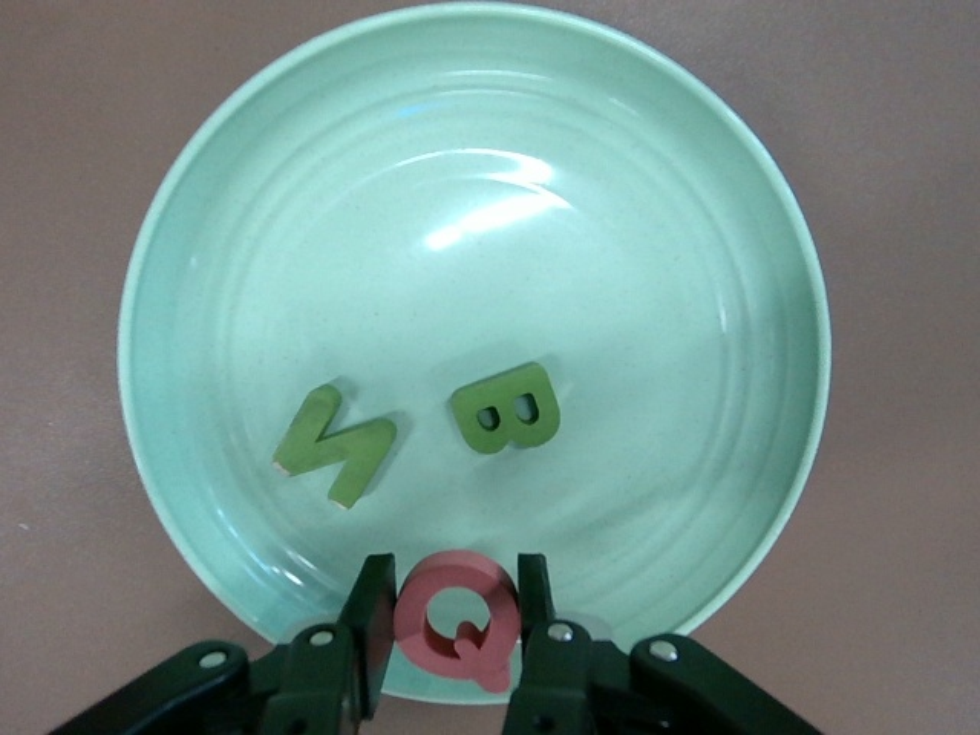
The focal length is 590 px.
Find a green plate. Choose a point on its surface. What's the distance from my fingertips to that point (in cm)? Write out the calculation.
Where the fingertips would meet: at (454, 585), depth: about 16.4 cm
Green plate: at (230, 199), depth: about 16.8 cm
Ahead = object depth - fingertip depth = 16.8 - 16.4 = 0.4 cm
Right of the fingertips: about -6.4 cm
Down from the fingertips: about -10.8 cm
Straight-line distance = sqrt(ahead^2 + right^2 + down^2) = sqrt(0.4^2 + (-6.4)^2 + (-10.8)^2) = 12.6 cm
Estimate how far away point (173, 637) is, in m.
0.204
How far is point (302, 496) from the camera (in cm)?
19.0
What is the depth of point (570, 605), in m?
0.194
